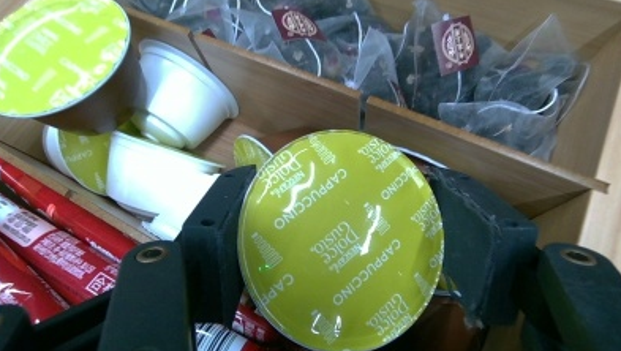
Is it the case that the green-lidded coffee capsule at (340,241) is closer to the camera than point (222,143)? yes
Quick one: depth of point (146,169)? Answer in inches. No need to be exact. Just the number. 5
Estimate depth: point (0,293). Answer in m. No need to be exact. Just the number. 0.09
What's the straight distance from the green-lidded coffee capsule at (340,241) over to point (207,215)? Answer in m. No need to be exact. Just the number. 0.03
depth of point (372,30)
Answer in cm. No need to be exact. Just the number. 13
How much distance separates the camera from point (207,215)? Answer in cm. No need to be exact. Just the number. 7
